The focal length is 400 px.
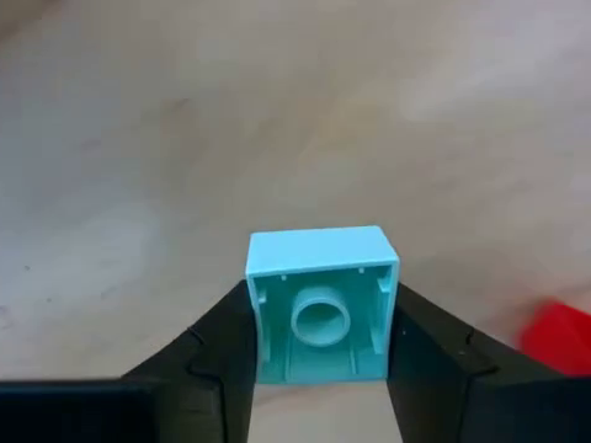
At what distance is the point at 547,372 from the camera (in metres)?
0.061

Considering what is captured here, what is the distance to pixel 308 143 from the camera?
117 millimetres

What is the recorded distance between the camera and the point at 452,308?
138 millimetres

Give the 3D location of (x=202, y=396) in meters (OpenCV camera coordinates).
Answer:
(-0.012, 0.023, 0.051)

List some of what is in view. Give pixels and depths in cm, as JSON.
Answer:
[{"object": "small pale teal block", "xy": [323, 307], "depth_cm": 9.5}]

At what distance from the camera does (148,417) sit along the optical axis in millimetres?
35

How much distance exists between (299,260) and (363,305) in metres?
0.020

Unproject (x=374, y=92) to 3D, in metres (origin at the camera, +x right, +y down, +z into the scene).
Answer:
(0.022, -0.036, 0.112)

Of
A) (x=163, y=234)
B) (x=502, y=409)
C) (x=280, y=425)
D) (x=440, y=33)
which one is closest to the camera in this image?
(x=502, y=409)

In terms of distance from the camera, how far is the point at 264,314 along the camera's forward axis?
8.9 cm

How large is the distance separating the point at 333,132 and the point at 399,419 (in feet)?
0.248

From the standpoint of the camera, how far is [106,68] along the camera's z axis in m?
0.109

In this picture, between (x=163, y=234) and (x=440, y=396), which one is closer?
(x=440, y=396)

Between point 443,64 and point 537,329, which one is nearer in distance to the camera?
point 443,64

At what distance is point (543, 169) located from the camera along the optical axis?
0.120 m

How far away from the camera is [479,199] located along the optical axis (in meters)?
0.123

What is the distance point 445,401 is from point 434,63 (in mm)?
85
